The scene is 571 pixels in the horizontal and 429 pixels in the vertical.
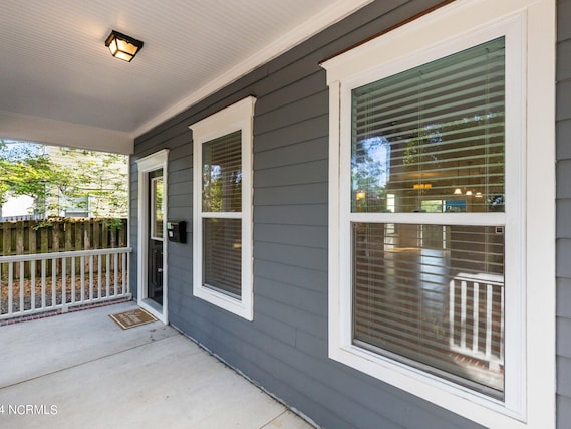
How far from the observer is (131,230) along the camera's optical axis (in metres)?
4.97

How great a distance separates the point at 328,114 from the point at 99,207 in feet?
25.3

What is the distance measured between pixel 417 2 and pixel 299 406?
8.56ft

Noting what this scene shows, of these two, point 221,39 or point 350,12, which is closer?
point 350,12

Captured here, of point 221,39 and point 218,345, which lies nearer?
point 221,39

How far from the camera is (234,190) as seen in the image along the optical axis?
281cm

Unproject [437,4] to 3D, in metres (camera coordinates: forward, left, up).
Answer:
(1.44, -0.75, 1.03)

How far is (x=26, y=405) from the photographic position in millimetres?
2230

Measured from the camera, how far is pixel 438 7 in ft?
4.68

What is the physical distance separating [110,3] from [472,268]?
2.57 metres

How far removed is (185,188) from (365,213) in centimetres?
245

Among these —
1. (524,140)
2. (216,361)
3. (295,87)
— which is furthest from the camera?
(216,361)

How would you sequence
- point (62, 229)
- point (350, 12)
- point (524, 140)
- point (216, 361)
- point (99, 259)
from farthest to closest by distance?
point (62, 229) > point (99, 259) > point (216, 361) > point (350, 12) > point (524, 140)

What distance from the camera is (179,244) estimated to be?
3.64m

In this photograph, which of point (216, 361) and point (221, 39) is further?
point (216, 361)

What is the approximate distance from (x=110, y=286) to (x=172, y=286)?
2.19m

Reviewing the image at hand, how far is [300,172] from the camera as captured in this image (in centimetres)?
212

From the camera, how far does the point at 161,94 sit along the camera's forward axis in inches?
132

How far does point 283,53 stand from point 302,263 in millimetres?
1605

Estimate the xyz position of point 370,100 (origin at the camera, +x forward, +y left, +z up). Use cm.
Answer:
(177, -51, 68)

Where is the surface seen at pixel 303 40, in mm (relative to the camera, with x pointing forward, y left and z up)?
(2113, -130, 1247)

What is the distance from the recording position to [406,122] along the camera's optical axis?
63.1 inches

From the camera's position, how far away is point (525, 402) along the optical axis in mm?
1204
